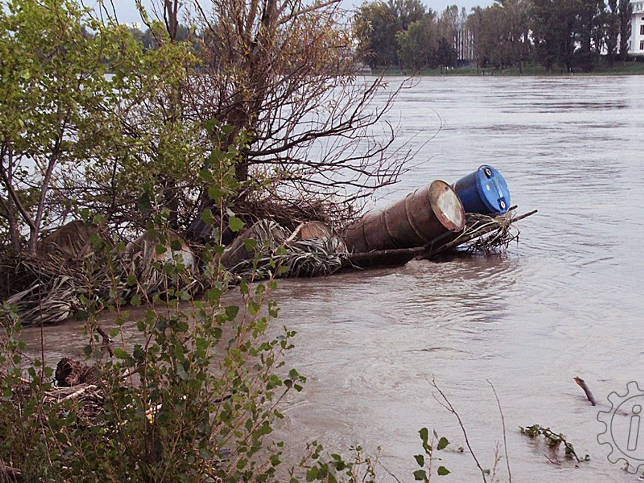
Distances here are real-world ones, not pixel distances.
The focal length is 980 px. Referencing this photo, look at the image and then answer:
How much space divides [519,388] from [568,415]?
1.87 feet

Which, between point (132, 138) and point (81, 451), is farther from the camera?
point (132, 138)

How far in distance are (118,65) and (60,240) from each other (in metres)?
1.89

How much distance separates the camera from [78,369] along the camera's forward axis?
6.01 m

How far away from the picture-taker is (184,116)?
995 centimetres

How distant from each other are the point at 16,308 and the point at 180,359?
1.67m

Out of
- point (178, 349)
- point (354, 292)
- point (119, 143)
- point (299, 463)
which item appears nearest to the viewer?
point (178, 349)

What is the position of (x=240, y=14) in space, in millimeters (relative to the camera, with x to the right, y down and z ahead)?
(-869, -2429, 10473)

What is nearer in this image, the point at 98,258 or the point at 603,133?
the point at 98,258

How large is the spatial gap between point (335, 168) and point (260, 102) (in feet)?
4.08

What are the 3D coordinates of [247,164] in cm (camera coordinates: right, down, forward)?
(-79, -82, 1040)

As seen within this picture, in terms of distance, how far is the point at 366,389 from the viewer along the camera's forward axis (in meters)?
6.58

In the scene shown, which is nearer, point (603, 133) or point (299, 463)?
point (299, 463)

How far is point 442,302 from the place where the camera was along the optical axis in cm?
928

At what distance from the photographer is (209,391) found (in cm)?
345

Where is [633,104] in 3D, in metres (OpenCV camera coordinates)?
(12.70, -5.57, 40.29)

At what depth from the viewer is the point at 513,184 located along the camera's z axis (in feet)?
55.6

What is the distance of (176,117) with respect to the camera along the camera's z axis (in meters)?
9.28

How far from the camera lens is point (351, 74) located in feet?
35.7

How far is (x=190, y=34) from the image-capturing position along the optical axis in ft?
32.9

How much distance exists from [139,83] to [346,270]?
11.3ft

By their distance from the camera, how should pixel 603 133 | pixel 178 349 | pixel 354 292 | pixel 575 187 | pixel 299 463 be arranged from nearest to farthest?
pixel 178 349
pixel 299 463
pixel 354 292
pixel 575 187
pixel 603 133

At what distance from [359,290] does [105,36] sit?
3.61 meters
